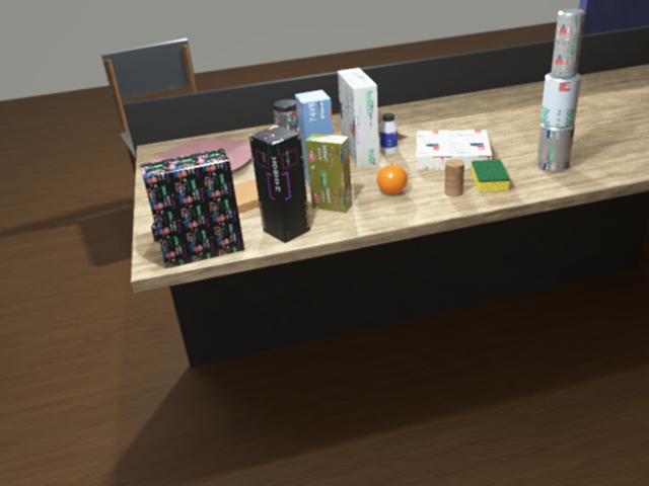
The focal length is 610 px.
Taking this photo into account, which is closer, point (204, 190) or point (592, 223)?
point (204, 190)

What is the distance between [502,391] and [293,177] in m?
1.221

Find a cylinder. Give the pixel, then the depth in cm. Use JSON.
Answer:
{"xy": [454, 177], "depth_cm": 134.0}

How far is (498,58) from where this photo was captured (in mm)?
1920

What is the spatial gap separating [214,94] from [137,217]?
0.530 metres

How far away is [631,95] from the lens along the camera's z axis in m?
1.821

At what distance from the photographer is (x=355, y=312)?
2295 mm

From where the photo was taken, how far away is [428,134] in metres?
1.589

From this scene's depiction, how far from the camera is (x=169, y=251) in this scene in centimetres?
118.5

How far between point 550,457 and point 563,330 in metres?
0.597

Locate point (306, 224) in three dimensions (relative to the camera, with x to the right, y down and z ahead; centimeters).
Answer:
(-3.7, -3.9, 127.1)

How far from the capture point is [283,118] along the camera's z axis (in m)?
1.638

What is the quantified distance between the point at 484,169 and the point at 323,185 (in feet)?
1.241

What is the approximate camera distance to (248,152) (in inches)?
64.35

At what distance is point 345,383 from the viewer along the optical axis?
2111 mm

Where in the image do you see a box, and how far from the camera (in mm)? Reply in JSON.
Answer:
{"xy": [359, 115], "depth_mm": 1469}

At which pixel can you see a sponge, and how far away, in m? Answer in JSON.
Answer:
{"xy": [490, 175], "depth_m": 1.372}

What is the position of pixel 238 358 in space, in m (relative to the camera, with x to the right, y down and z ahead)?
(-0.317, 0.430, 2.258)

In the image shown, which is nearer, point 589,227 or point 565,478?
point 565,478

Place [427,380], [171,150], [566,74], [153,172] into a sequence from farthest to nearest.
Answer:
[427,380] > [171,150] > [566,74] > [153,172]
